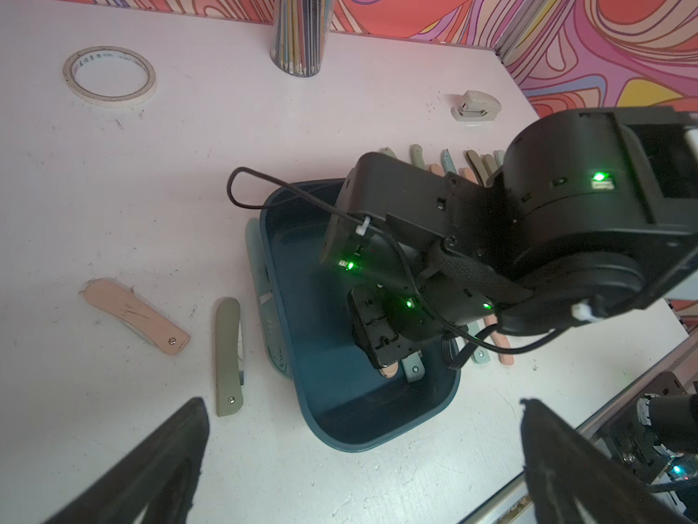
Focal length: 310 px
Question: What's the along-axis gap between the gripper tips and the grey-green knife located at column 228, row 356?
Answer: 15.4 centimetres.

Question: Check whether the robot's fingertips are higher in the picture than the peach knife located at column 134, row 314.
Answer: No.

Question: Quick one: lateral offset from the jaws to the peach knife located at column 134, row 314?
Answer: Left: 20.4 centimetres.

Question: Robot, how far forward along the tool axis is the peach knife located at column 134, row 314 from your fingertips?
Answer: 16.2 centimetres.

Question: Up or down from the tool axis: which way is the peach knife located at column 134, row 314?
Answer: Down.

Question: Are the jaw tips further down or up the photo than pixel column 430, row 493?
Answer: Up.

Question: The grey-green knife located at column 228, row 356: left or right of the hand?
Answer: Left.

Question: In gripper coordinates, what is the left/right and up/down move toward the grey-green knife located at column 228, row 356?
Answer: Left: 12.3 centimetres, down: 13.8 centimetres.

